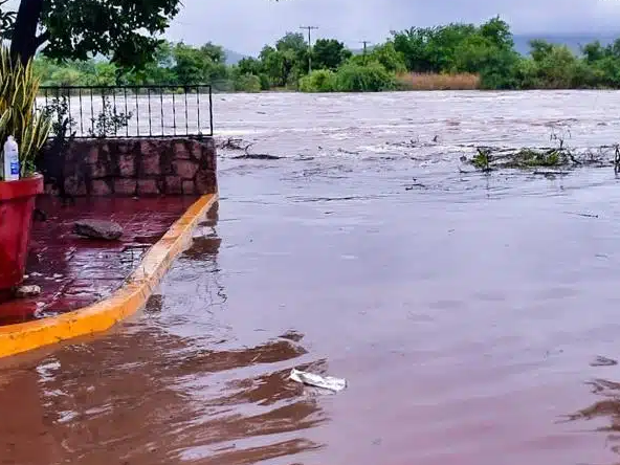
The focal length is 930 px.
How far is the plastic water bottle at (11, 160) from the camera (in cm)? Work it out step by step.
Opposite edges: (11, 135), (11, 180)
Physical size ≈ 27.6 cm
Size in the image = 180 - 135 = 45 px
Distance from the camera = focal length × physical size / size in the image = 930 × 27.6 / 45 = 570.4 cm
